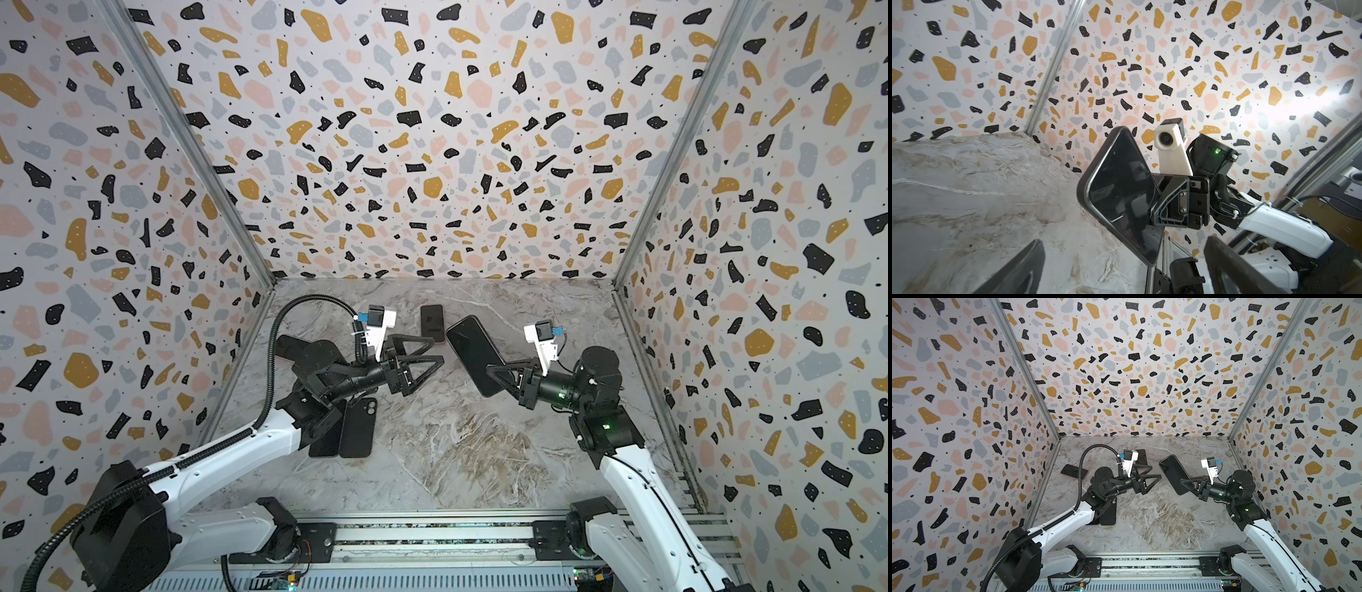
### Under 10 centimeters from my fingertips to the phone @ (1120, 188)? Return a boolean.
true

